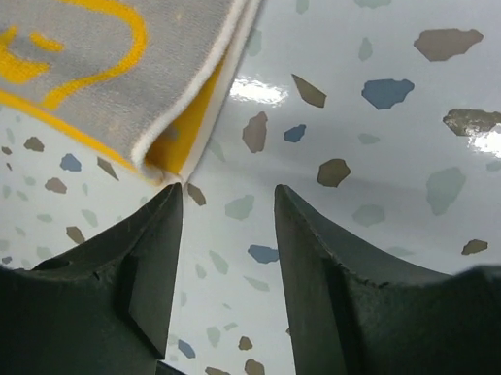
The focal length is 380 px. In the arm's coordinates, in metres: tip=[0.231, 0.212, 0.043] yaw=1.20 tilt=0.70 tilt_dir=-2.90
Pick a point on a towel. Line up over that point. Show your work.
Towel: at (99, 21)
Going straight down, the gripper lands at: (264, 161)
Error right in the image ≈ -0.085 m
Error up in the image ≈ 0.064 m
Image right, in the arm's axes = (cos(yaw), sin(yaw)) = (cos(1.20), sin(1.20)) = (0.362, 0.932)
Image up, in the arm's axes = (-sin(yaw), cos(yaw)) = (-0.932, 0.362)
Move = error right × image right + error up × image up = -0.085 × (0.362, 0.932) + 0.064 × (-0.932, 0.362) = (-0.090, -0.056) m
New position = tip + move = (0.231, 0.212) + (-0.090, -0.056) = (0.141, 0.156) m
Length of the move = √((-0.090)² + (-0.056)²) = 0.106 m
Lined up already (within 0.02 m)? 0.106 ≥ 0.02, so no
